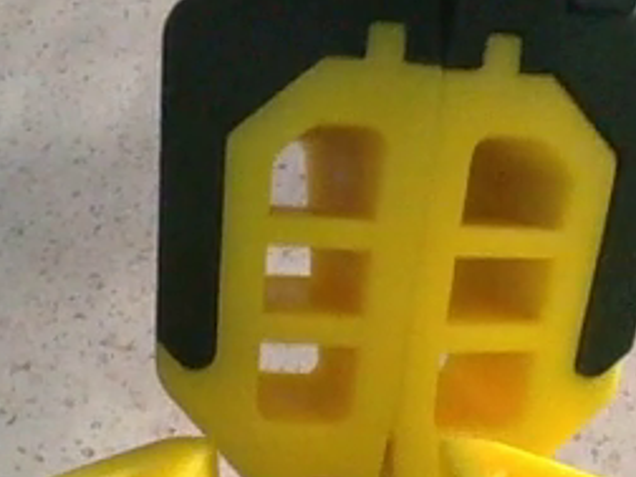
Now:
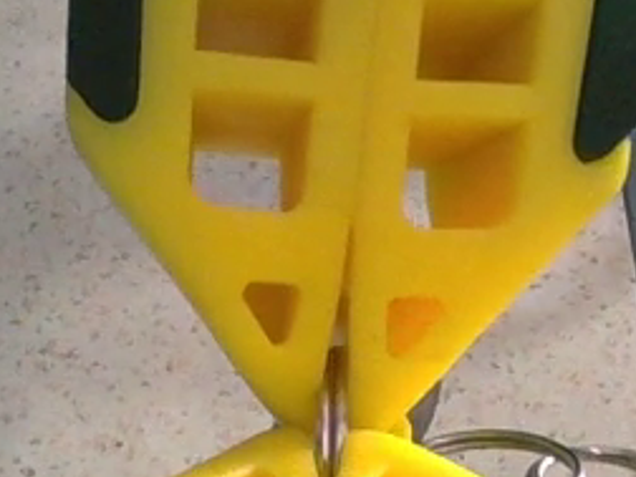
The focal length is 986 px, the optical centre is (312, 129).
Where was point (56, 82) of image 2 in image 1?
[121, 96]
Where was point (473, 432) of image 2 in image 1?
hidden
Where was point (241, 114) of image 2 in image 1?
moved
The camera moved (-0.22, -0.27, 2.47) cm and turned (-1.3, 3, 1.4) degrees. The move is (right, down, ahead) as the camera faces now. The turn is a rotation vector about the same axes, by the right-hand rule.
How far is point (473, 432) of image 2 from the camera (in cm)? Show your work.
Match in image 1: hidden, so can't triangulate
Depth by eye ≈ 30.4 cm
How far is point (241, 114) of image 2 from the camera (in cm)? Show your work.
Match in image 1: it moved, so can't triangulate
Depth by eye ≈ 8.8 cm
